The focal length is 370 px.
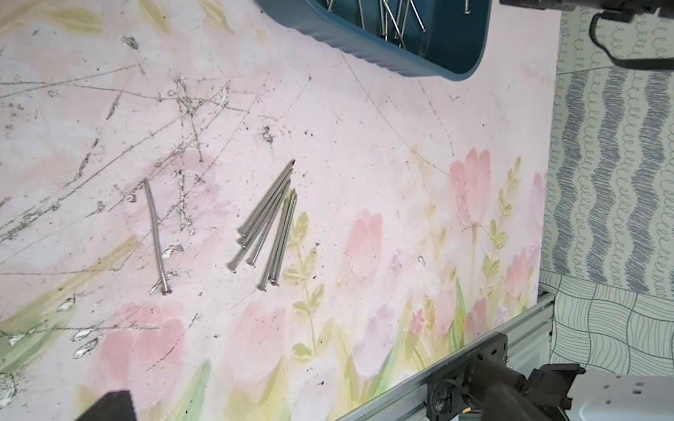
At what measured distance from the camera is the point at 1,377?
19.5 centimetres

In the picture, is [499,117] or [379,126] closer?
[379,126]

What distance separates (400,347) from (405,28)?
0.331 meters

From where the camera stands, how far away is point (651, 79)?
0.632 meters

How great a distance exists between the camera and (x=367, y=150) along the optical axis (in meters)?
0.372

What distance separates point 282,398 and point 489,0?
39.8cm

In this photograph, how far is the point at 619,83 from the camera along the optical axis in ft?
2.177

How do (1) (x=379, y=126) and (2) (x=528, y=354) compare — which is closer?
(1) (x=379, y=126)

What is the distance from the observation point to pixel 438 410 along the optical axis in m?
0.493

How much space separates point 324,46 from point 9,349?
298 mm

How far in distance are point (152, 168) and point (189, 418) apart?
178mm

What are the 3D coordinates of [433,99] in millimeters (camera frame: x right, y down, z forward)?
(109, -121, 435)

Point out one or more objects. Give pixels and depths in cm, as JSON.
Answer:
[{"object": "single nail", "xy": [155, 236], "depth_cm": 24.0}]

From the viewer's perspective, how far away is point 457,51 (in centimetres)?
38.0

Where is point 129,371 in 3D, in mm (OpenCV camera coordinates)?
(-140, 102, 242)

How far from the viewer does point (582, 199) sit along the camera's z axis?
72.2cm

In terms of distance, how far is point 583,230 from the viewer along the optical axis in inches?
28.56
